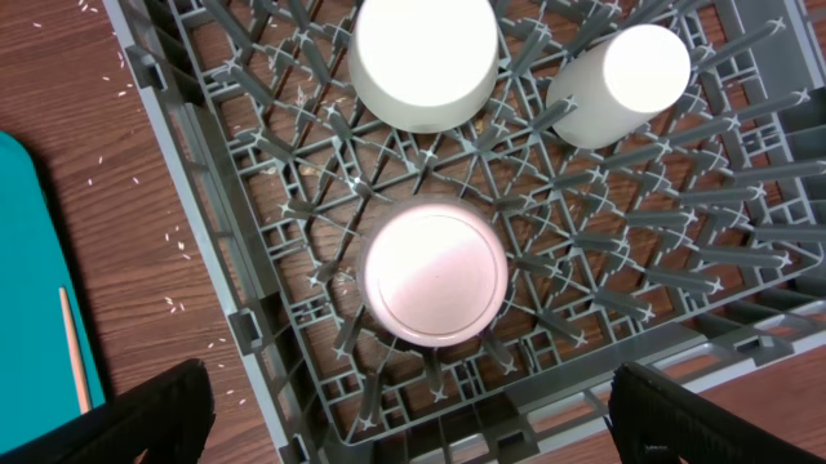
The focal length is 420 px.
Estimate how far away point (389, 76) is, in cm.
28.3
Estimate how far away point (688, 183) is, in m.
0.37
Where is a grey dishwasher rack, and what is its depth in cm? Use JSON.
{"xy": [258, 348], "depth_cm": 28.7}
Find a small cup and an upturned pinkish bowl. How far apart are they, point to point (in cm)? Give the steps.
Small cup: pixel (620, 79), depth ≈ 26.1 cm
Upturned pinkish bowl: pixel (436, 273), depth ≈ 28.3 cm
Offset in the image plane ≈ 16.8 cm
Depth offset = 28.3 − 26.1 = 2.2 cm
Total distance = √(offset in the image plane² + depth offset²) = √(16.8² + 2.2²) = 16.9 cm
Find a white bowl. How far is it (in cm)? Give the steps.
Location: (426, 58)
Edge pixels: (349, 67), (497, 67)
Size in the image = 497 − 349 = 148 px
Actual size ≈ 10.5 cm
Depth = focal length × actual size ÷ size in the image = 420 × 10.5 ÷ 148 = 29.8 cm
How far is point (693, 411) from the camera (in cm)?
6.9
